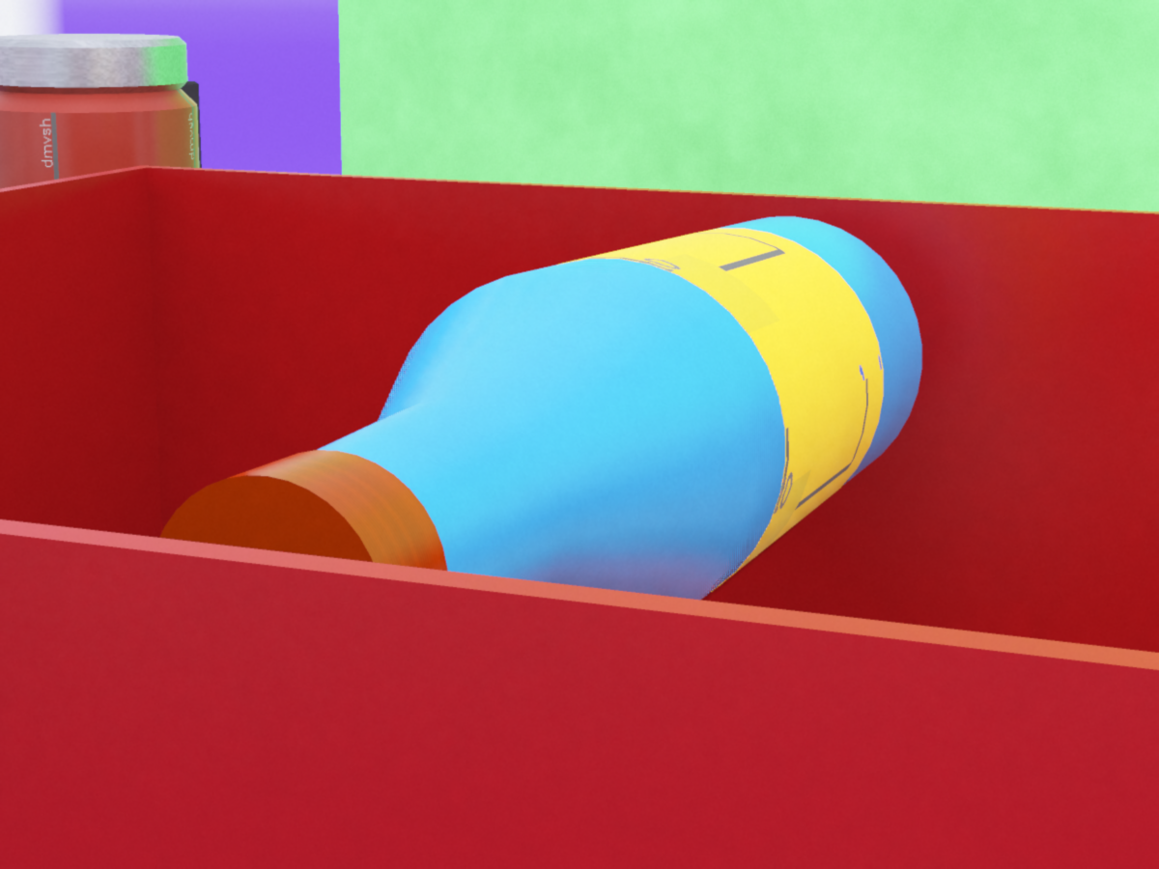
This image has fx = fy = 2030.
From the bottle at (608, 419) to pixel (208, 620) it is 11 centimetres.
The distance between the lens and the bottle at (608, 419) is 28 centimetres.
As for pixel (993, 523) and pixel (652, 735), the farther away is pixel (993, 523).
